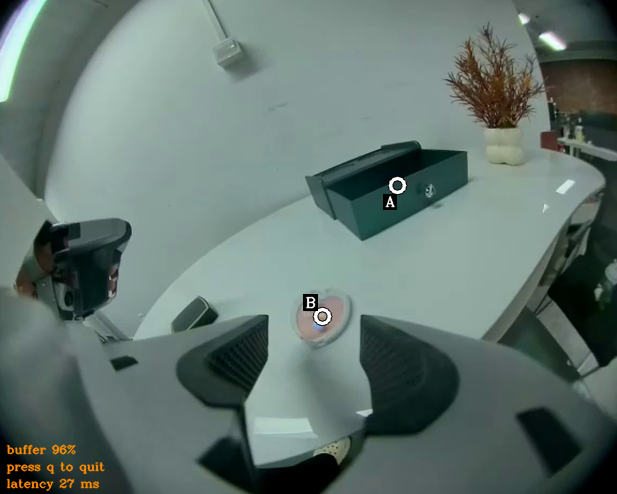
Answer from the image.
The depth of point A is 7 in.
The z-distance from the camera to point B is 5 in.
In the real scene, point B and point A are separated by 7 in, point to point.
